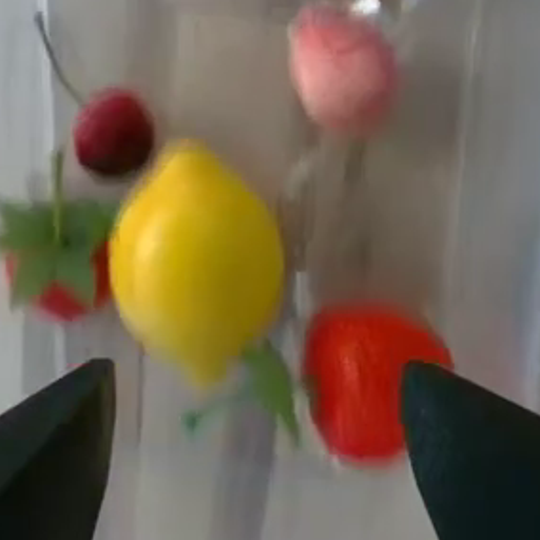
> Which appears later when sweeping across the photo from right to left, the yellow lemon or the pink berry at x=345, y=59?
The yellow lemon.
> If the yellow lemon were pulled directly toward the pink berry, would it move to the right or left in the image?
Right.
> Using top-left origin pixel coordinates, which of the yellow lemon or the pink berry has the maximum vertical coordinate?
The yellow lemon.
> If you rotated this photo by 180 degrees, would the pink berry be the lower of the two, compared with the yellow lemon?
Yes.
